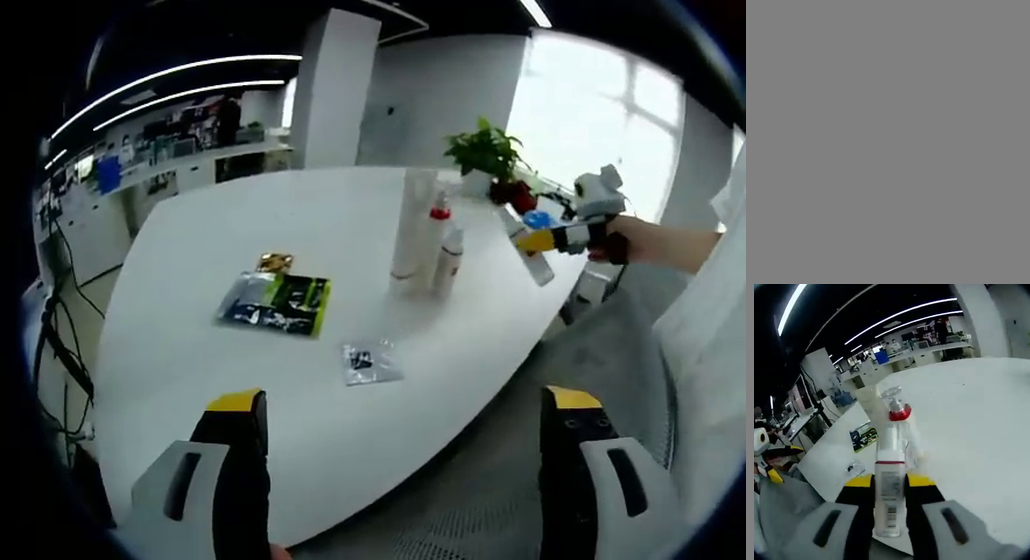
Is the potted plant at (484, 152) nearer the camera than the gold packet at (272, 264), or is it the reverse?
gold packet
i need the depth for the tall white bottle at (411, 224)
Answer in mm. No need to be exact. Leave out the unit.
310
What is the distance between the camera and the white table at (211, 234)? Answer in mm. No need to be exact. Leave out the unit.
446
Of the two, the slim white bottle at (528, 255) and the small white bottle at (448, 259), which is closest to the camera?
slim white bottle
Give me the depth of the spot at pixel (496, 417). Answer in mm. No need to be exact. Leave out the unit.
231
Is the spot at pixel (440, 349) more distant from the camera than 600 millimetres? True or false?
False
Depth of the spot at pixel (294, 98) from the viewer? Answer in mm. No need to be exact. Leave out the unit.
2094
